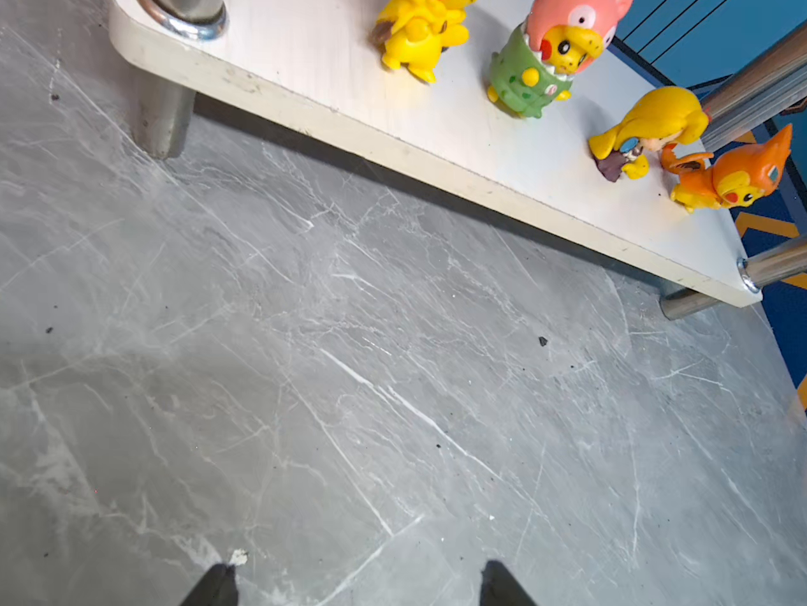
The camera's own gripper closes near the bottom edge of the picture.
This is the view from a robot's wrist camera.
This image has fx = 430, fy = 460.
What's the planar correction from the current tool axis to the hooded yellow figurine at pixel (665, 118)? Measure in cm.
It's 18.0 centimetres right and 8.4 centimetres up.
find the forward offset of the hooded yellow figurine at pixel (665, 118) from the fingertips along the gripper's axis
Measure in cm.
21.0 centimetres more.
